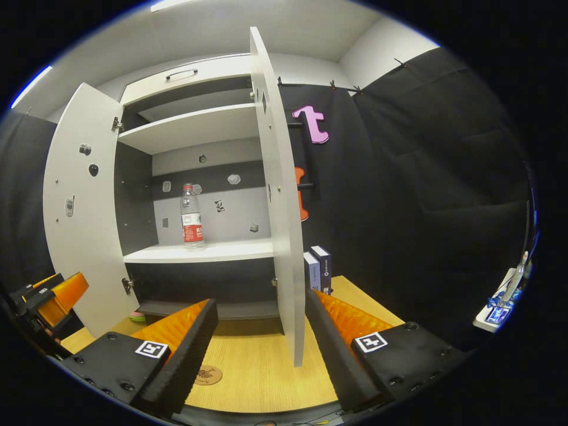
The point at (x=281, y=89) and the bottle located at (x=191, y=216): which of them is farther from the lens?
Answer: The point at (x=281, y=89)
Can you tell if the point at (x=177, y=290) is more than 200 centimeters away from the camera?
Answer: No
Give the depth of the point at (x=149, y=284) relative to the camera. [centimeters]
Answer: 57.1 centimeters
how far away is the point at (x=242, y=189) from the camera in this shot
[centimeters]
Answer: 74.2 centimeters
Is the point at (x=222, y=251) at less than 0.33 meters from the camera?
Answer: No
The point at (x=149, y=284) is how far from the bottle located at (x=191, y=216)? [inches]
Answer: 16.2 inches
